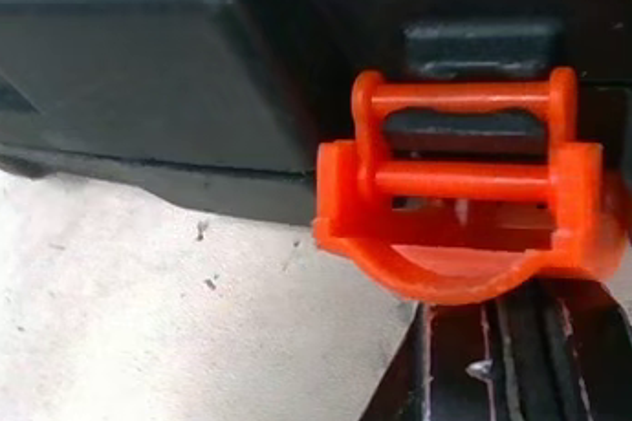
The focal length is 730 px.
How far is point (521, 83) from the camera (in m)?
0.07
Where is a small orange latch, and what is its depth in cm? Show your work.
Pixel: (447, 231)
Endpoints: (316, 189), (619, 183)
Size in pixels = sqrt((619 - 316)**2 + (189 - 183)**2) = 303 px
Real size ~ 3.2 cm
Distance from the camera = focal length * real size / size in pixels = 730 * 3.2 / 303 = 7.7 cm
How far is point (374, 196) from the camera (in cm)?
7.1
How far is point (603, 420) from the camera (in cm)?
6.3
